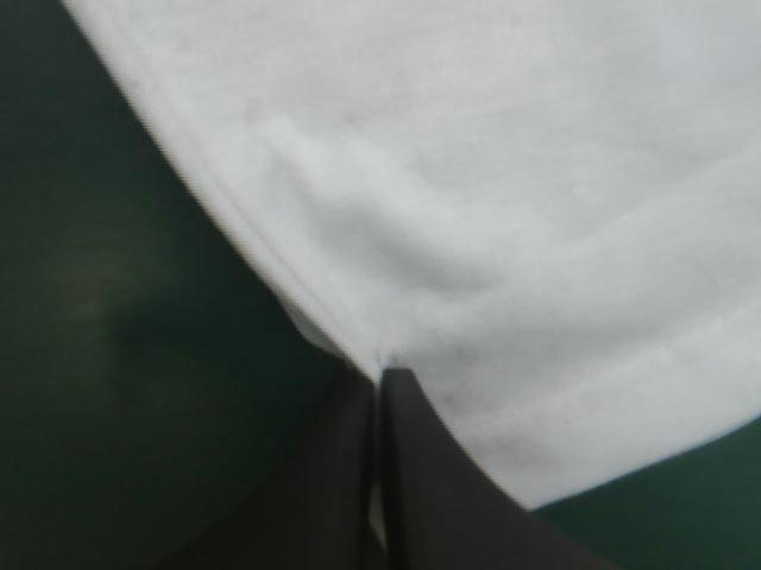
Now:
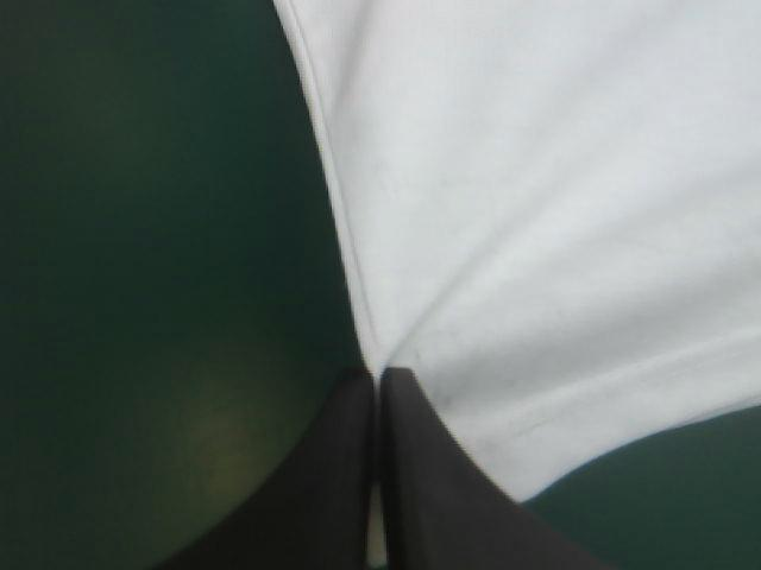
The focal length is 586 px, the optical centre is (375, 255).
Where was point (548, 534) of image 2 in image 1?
on the gripper
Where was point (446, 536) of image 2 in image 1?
on the gripper
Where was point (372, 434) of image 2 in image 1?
on the gripper
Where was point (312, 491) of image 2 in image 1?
on the gripper
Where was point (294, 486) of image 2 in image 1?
on the gripper
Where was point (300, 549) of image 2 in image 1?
on the gripper
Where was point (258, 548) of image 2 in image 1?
on the gripper
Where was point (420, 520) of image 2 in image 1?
on the gripper
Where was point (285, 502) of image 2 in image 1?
on the gripper
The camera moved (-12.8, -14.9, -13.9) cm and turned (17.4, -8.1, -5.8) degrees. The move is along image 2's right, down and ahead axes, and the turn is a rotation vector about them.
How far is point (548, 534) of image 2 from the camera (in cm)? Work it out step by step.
In image 1: it moves with the camera, so can't triangulate
Depth ≈ 6.4 cm
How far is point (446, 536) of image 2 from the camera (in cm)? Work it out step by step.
In image 1: it moves with the camera, so can't triangulate
Depth ≈ 6.4 cm
